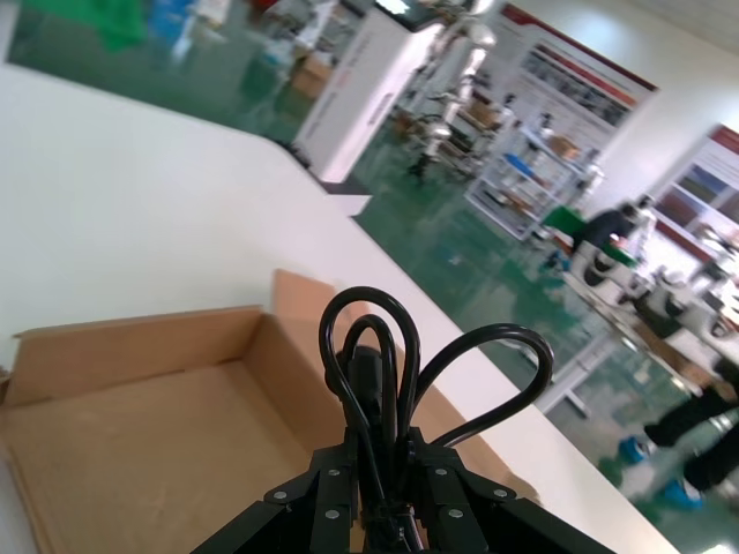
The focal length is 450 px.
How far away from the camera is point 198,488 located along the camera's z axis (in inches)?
11.01

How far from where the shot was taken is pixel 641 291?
162.6 cm

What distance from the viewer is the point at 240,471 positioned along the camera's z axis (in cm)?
30.6

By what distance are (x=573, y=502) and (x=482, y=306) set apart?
3.23 m

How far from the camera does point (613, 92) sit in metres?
6.01

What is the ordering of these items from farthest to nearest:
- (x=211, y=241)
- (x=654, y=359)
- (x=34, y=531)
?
1. (x=654, y=359)
2. (x=211, y=241)
3. (x=34, y=531)

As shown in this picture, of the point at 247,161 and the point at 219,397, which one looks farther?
the point at 247,161

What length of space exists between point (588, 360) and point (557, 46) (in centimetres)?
604.8

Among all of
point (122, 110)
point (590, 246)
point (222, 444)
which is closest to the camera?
point (222, 444)

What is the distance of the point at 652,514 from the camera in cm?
229.8

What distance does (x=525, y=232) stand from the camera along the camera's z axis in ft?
20.24

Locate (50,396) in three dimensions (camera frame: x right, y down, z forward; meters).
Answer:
(-0.190, 0.069, 0.264)

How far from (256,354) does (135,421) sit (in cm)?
11.0

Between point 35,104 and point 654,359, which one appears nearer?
point 35,104

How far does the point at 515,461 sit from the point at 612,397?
3.52m

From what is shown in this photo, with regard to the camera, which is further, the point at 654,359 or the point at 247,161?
the point at 654,359

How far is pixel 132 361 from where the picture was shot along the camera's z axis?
297 mm

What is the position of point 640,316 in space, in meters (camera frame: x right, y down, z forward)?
(0.955, 0.134, 1.597)

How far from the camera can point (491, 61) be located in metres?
6.69

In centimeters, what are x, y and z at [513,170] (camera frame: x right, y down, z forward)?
(198.3, -153.0, 632.9)

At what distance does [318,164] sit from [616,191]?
5188 millimetres

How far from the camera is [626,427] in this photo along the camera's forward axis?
10.289ft

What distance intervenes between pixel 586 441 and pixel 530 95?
17.702 feet
